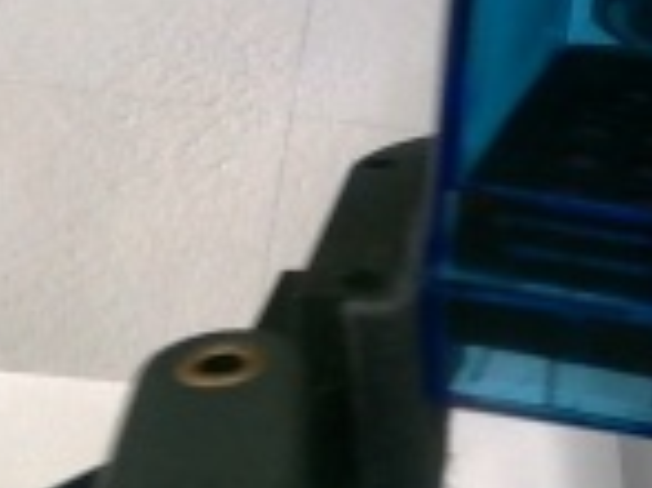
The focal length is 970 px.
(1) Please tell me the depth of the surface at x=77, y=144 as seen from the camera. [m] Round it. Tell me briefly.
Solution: Close to 0.28 m.
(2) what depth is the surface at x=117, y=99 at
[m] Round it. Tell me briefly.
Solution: Looks like 0.30 m.
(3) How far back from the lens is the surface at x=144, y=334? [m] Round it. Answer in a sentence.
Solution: Its depth is about 0.24 m.
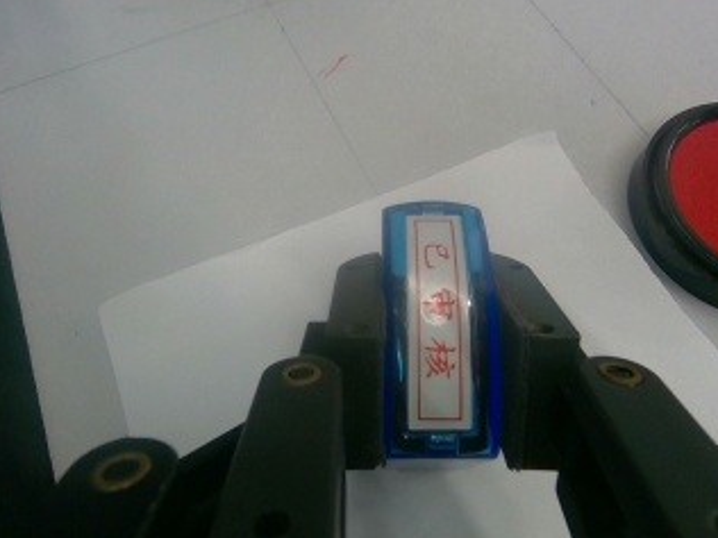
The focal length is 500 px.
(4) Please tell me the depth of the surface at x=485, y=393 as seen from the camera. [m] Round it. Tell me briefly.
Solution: Close to 0.07 m.
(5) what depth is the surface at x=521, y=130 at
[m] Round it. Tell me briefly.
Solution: Looks like 0.16 m.
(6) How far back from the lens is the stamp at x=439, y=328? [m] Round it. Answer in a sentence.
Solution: Its depth is about 0.07 m.
